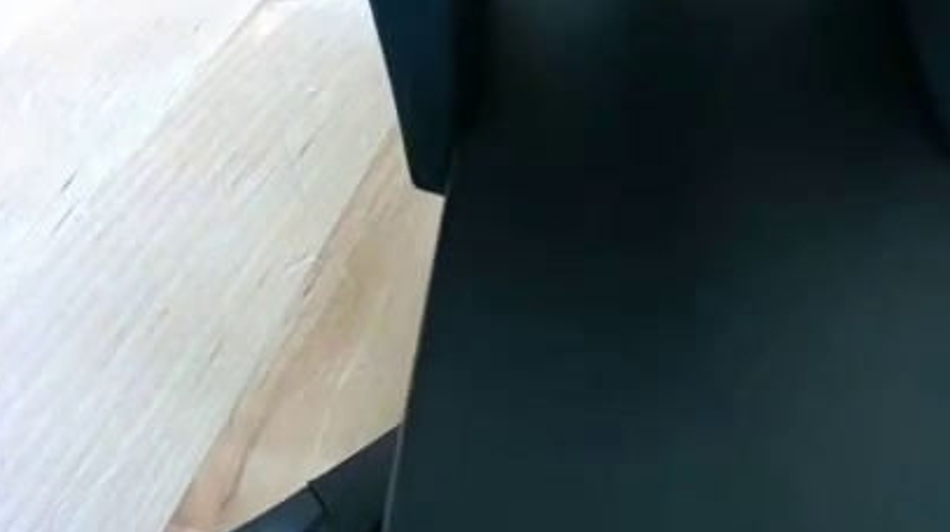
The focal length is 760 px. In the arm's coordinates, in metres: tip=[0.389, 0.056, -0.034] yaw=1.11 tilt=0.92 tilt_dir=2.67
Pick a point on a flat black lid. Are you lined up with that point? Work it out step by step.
Flat black lid: at (724, 337)
Spot straight below the gripper: (659, 425)
Error right in the image ≈ 0.001 m
Error up in the image ≈ -0.009 m (measured parallel to the ground, though from here the point appears above the landing spot)
Image right, in the arm's axes = (cos(yaw), sin(yaw)) = (cos(1.11), sin(1.11)) = (0.445, 0.896)
Image up, in the arm's axes = (-sin(yaw), cos(yaw)) = (-0.896, 0.445)
Move = error right × image right + error up × image up = 0.001 × (0.445, 0.896) + (-0.009) × (-0.896, 0.445) = (0.009, -0.003) m
Goal = tip + move = (0.389, 0.056) + (0.009, -0.003) = (0.398, 0.053) m
Length of the move = √(0.009² + (-0.003)²) = 0.009 m
Lined up (within 0.02 m)? 0.009 < 0.02, so yes
